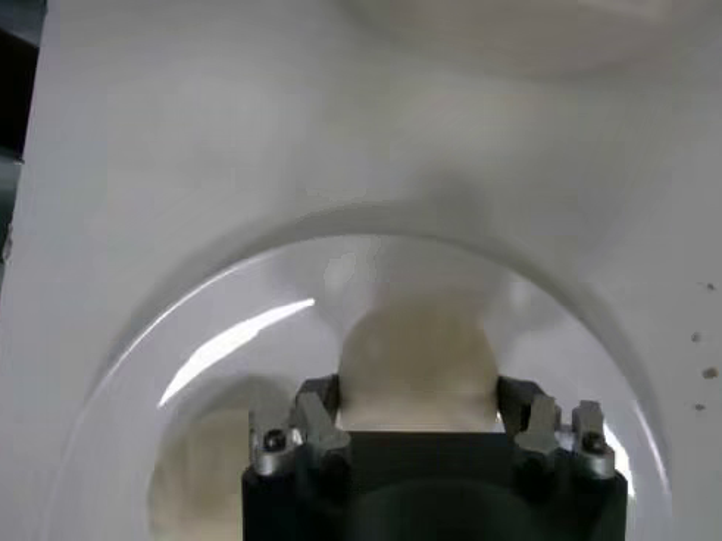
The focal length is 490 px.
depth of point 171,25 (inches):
11.8
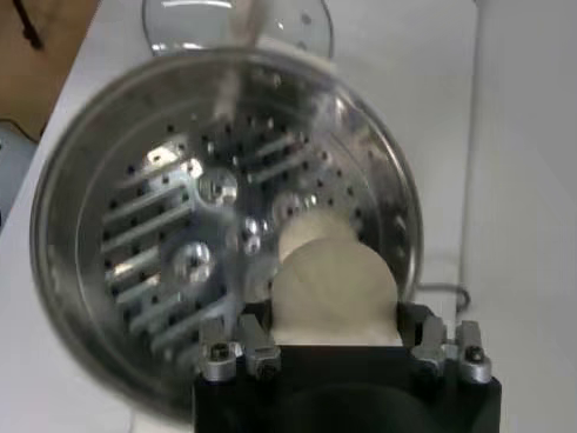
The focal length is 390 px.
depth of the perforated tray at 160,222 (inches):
14.1
